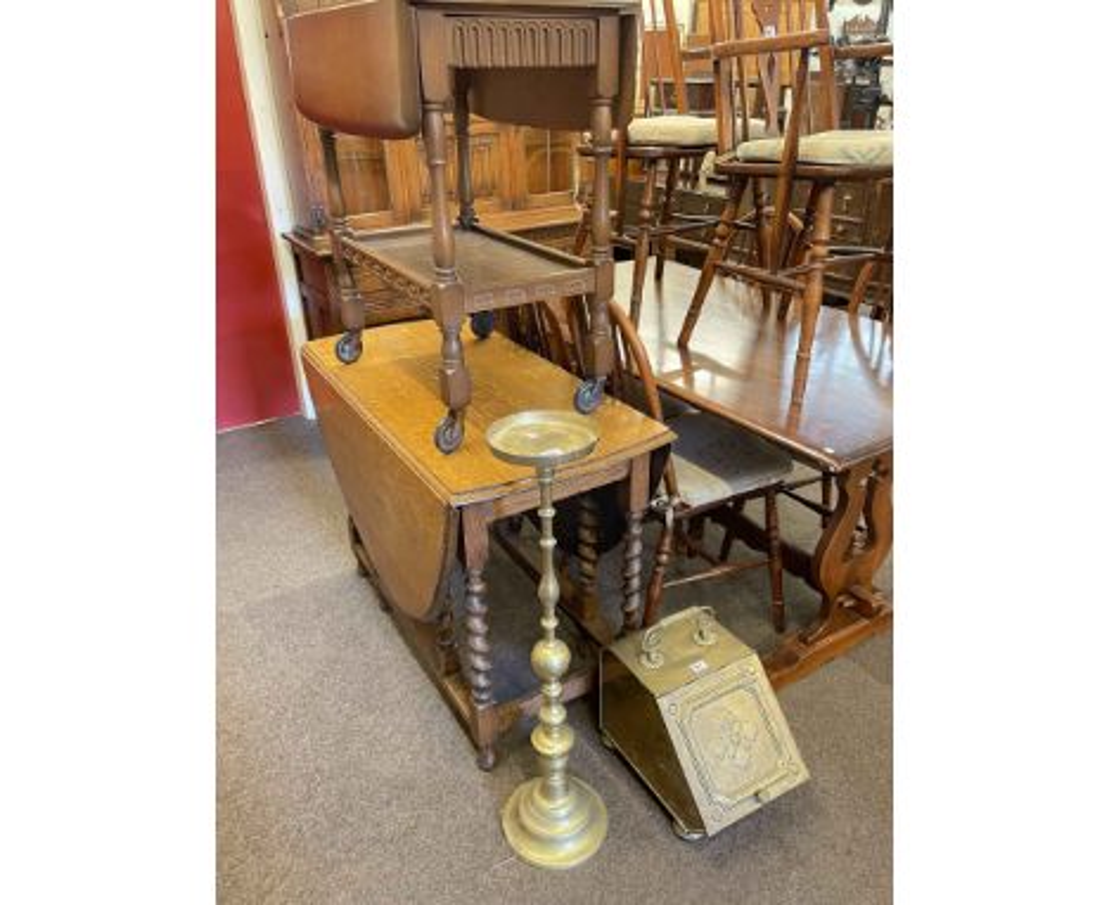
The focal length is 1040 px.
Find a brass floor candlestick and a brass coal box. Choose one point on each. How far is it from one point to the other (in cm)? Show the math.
Brass floor candlestick: at (548, 797), depth: about 175.4 cm
Brass coal box: at (697, 721), depth: about 173.3 cm
Gap across the image: about 28.1 cm
Depth gap = 175.4 - 173.3 = 2.1 cm
Total distance = sqrt(gap across the image^2 + depth gap^2) = sqrt(28.1^2 + 2.1^2) = 28.2 cm
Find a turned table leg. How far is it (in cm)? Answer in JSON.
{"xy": [446, 287], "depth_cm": 158.4}
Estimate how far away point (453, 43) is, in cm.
146.8
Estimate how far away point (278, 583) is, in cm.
251.6
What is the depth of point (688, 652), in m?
1.806
